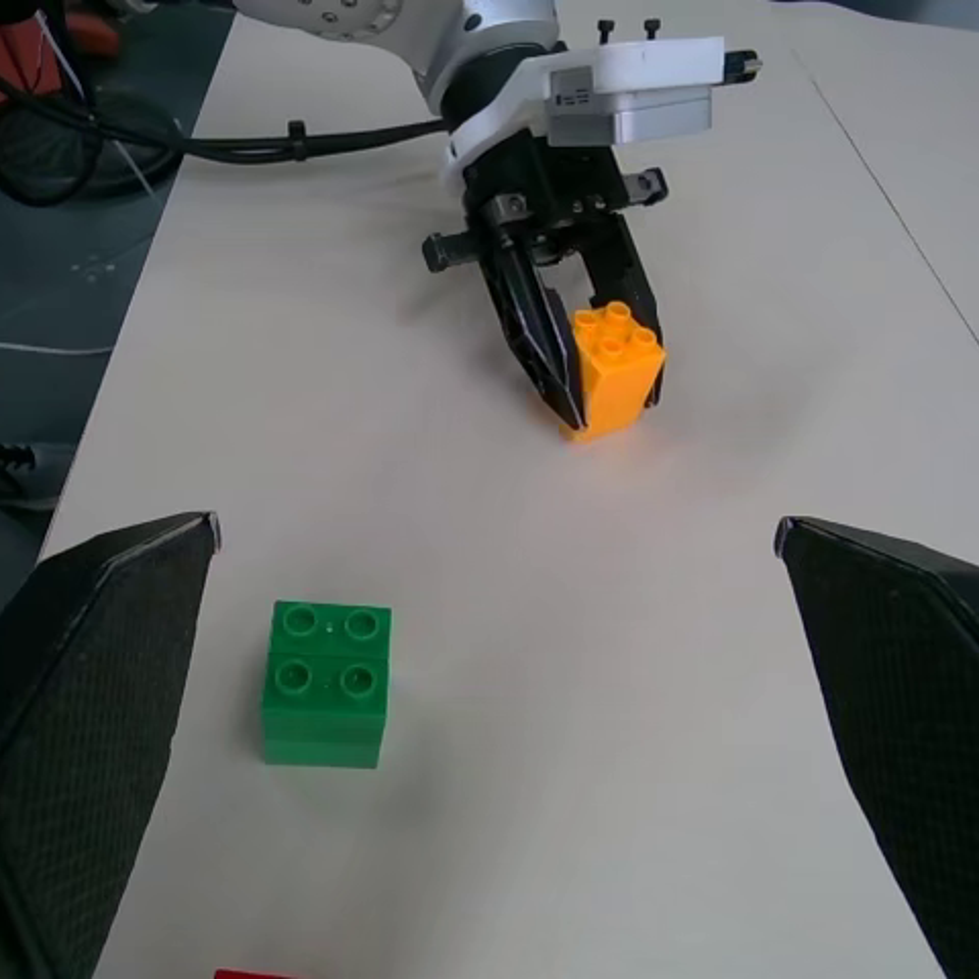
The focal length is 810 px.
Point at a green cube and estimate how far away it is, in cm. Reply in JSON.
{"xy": [327, 661], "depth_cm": 20.0}
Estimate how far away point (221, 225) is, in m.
0.363
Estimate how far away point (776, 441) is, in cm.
32.2
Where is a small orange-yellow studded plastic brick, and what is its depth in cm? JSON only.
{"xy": [621, 355], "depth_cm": 28.2}
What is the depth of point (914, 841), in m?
0.072
